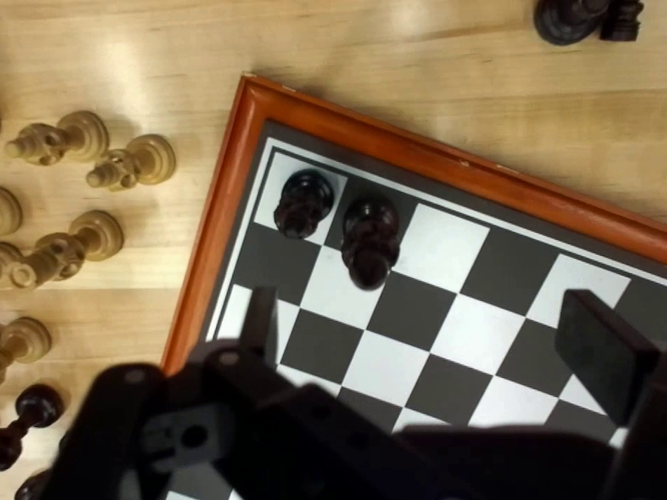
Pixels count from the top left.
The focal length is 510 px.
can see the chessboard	yes
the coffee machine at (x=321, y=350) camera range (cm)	not in frame
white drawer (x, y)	white drawer not found
